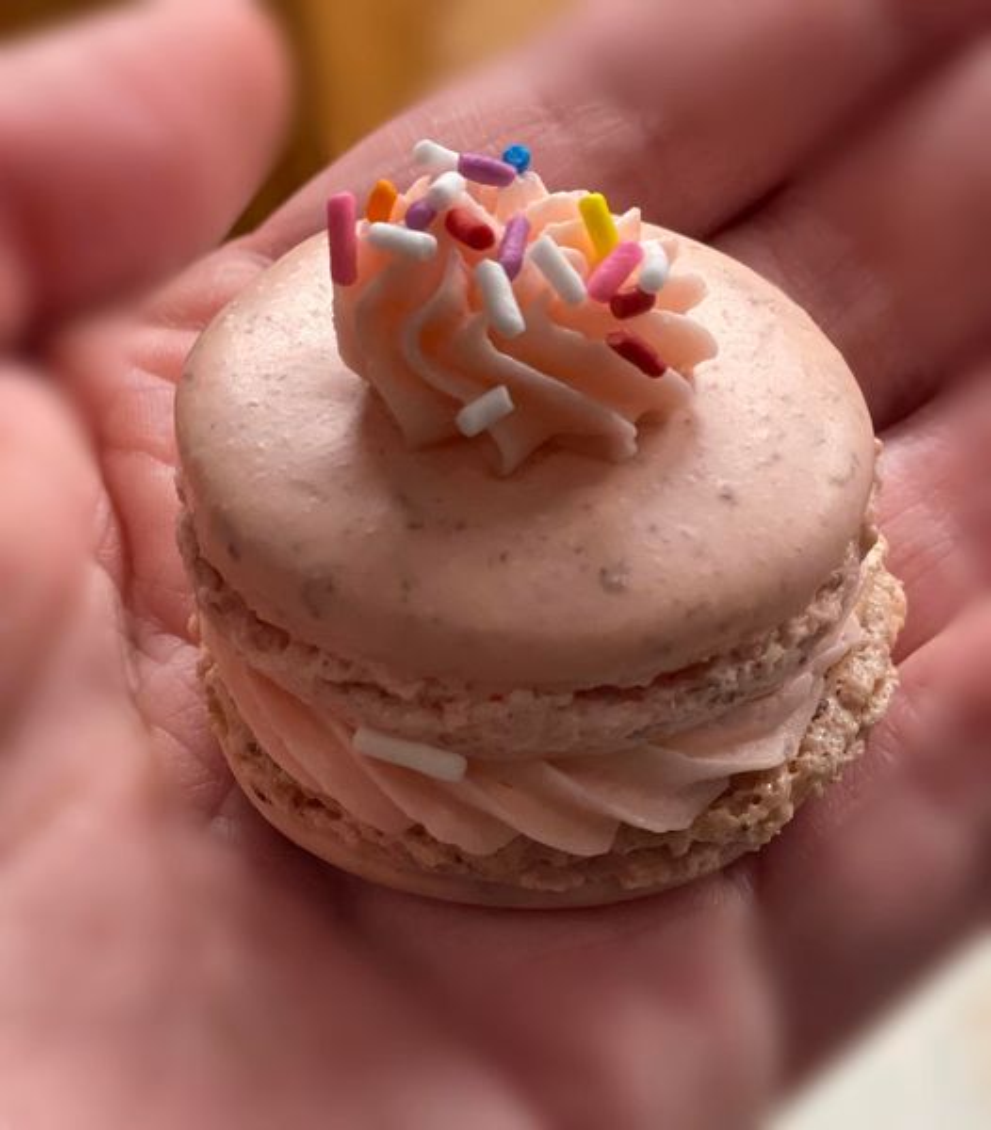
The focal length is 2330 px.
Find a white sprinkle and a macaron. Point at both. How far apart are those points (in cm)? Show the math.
White sprinkle: at (409, 754), depth: about 14.0 cm
Macaron: at (528, 547), depth: about 13.7 cm
Gap in the image plane: about 1.4 cm
Depth gap = 14.0 - 13.7 = 0.3 cm
Straight-line distance = sqrt(gap in the image plane^2 + depth gap^2) = sqrt(1.4^2 + 0.3^2) = 1.4 cm
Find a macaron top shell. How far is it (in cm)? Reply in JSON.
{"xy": [522, 530], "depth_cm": 13.8}
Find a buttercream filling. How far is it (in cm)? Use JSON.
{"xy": [536, 784], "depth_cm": 14.2}
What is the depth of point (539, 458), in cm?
14.2
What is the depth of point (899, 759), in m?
0.162
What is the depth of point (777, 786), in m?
0.149
